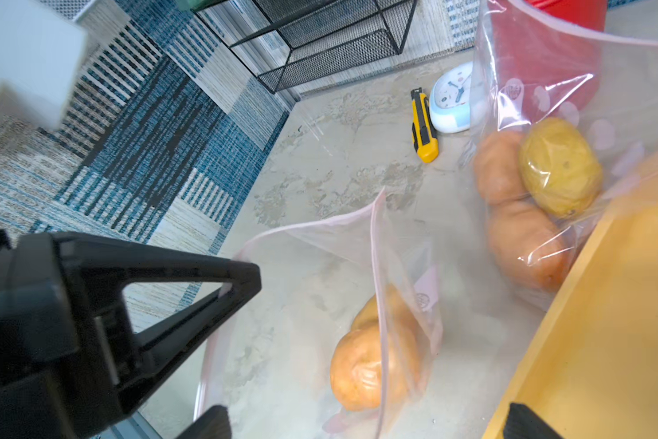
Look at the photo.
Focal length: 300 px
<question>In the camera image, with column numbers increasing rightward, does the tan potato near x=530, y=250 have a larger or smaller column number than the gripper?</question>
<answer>Larger</answer>
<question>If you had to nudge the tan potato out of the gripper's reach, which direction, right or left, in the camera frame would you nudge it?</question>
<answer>Right</answer>
